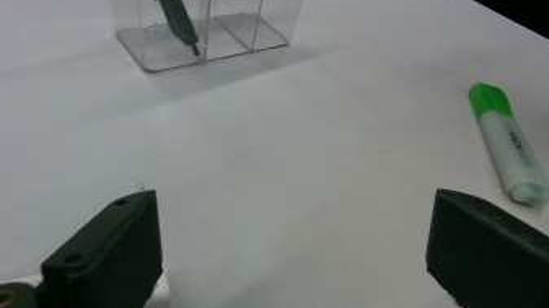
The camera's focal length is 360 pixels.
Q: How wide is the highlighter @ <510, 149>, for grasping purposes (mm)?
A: 27 mm
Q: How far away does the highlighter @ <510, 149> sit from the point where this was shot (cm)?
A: 23.4 cm
